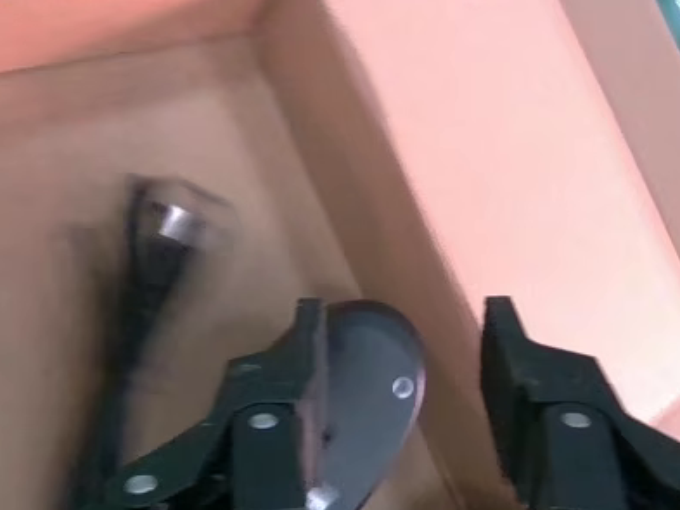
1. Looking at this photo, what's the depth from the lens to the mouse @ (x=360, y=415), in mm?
248 mm
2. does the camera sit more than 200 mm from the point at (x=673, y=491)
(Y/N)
N
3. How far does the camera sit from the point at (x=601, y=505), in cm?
9.3 cm
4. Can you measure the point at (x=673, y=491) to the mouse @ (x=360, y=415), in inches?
6.2 in
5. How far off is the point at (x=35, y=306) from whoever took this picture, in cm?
26.5 cm
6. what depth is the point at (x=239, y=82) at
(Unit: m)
0.327 m
